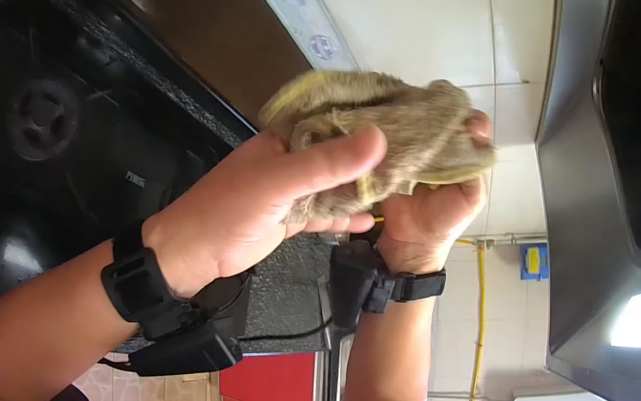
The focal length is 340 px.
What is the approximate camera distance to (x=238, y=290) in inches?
30.62

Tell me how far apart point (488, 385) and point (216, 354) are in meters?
1.77

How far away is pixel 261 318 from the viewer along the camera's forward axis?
34.70 inches

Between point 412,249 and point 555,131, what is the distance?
54.9cm

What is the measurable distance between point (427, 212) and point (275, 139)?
0.12m

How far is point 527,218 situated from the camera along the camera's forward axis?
4.461ft

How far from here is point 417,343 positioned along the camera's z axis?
0.28 m

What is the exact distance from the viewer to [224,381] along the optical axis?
61.85 inches

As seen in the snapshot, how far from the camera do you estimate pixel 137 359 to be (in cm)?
16.8

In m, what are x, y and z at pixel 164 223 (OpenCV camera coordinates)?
(-0.082, 0.011, 0.163)

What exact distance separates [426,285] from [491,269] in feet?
5.08

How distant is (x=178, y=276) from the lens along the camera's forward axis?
167 millimetres

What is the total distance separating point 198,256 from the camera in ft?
0.55

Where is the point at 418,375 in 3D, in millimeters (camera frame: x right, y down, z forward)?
(93, 168, 282)

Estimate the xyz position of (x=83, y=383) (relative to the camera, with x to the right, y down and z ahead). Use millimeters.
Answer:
(-933, 701, 922)

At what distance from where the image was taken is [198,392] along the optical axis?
1.50 metres
